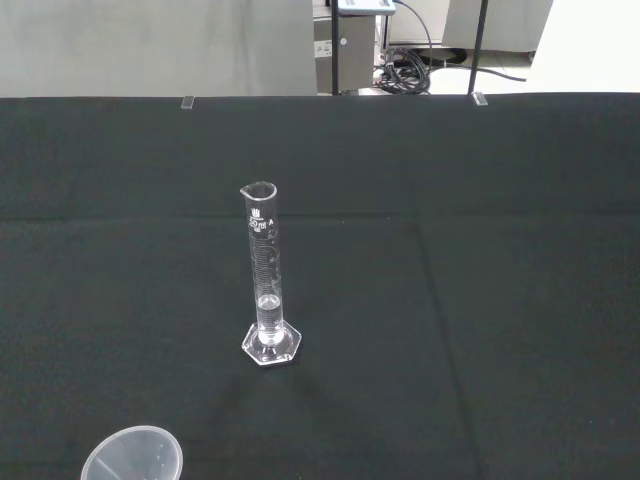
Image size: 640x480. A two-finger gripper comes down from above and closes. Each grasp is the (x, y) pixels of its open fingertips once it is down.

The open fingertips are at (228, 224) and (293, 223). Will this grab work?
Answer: Yes

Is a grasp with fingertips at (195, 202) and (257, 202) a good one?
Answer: No

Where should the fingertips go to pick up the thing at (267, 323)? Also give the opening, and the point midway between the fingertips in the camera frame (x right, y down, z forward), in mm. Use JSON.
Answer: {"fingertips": [[232, 218], [289, 215]], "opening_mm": 50, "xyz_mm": [-54, -21, 530]}

